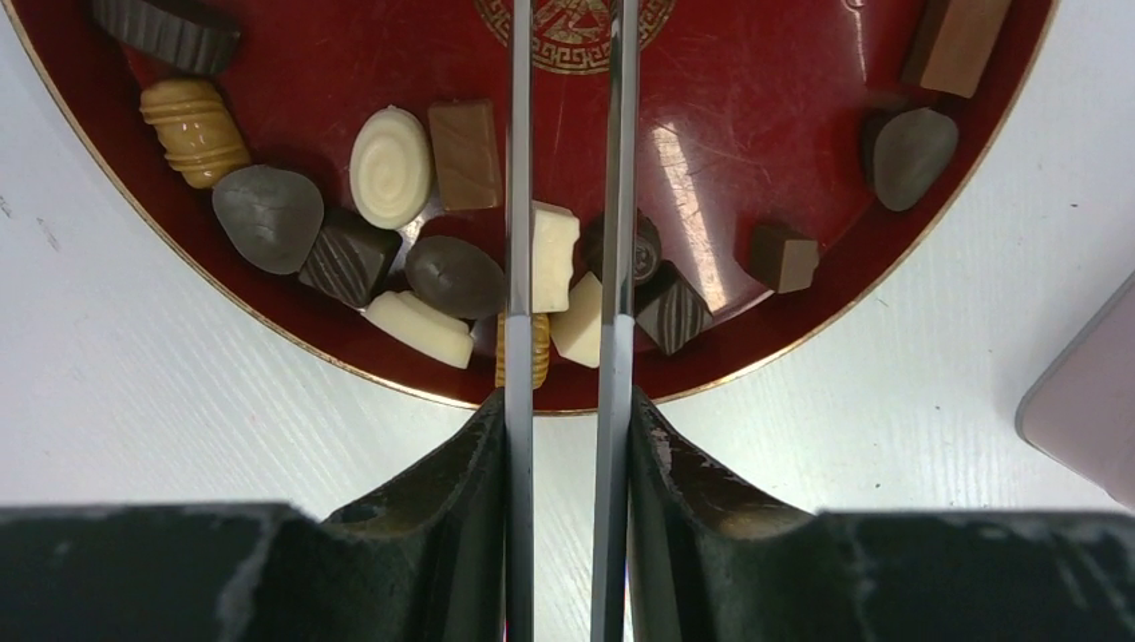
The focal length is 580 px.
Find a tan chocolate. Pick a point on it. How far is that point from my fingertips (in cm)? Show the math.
Where the fingertips would meet: pixel (569, 395), depth ~ 14.9 cm
Tan chocolate: pixel (186, 114), depth ~ 16.7 cm
Ahead = object depth - fingertip depth = 16.7 - 14.9 = 1.8 cm
Right of the fingertips ~ -11.2 cm
Down from the fingertips ~ -7.9 cm
Total distance = sqrt(ahead**2 + right**2 + down**2) = sqrt(1.8**2 + (-11.2)**2 + (-7.9)**2) = 13.8 cm
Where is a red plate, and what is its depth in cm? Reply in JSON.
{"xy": [766, 72], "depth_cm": 19.9}
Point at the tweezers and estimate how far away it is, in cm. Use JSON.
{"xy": [616, 357], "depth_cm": 11.2}
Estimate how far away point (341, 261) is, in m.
0.188
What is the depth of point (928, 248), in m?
0.236
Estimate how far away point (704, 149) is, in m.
0.206
